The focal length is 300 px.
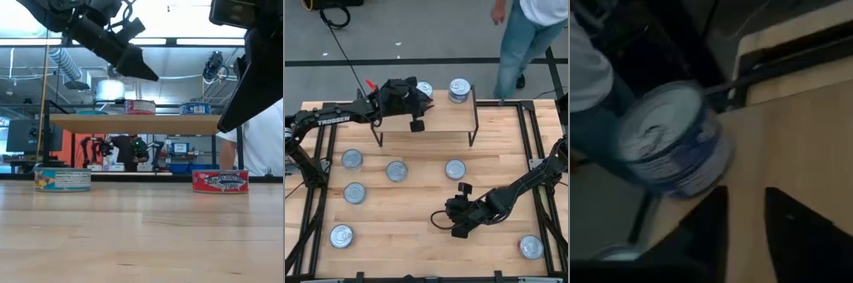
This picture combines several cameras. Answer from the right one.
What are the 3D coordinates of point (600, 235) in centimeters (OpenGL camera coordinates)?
(-56.4, -48.1, -153.1)

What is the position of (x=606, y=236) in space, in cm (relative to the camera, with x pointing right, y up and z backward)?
(-52.9, -48.0, -151.2)

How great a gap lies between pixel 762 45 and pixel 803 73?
136 millimetres

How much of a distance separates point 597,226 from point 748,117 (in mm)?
1534

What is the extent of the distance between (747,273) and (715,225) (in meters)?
0.13

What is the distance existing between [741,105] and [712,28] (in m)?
2.08

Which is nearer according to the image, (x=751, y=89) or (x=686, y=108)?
(x=686, y=108)

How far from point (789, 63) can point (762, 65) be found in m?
0.06

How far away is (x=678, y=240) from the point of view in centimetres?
6.6

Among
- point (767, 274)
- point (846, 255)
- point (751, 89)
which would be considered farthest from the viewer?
point (751, 89)

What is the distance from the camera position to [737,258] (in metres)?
0.20

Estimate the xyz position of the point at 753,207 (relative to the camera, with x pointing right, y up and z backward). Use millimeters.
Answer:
(31, -49, -217)

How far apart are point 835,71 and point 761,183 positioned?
1.090ft

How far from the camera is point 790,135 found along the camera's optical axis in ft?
0.80

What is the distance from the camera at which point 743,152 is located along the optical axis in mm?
257

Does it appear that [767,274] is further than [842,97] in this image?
No

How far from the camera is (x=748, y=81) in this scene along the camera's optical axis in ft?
1.84

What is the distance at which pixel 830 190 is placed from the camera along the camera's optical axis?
7.69 inches

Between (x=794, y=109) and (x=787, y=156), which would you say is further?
(x=794, y=109)

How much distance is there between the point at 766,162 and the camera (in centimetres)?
23.8

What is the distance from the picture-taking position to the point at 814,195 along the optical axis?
0.653ft

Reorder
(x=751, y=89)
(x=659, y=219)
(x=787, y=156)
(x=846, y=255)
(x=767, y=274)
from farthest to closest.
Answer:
1. (x=751, y=89)
2. (x=659, y=219)
3. (x=787, y=156)
4. (x=767, y=274)
5. (x=846, y=255)

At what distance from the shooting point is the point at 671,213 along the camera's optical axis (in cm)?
25.3
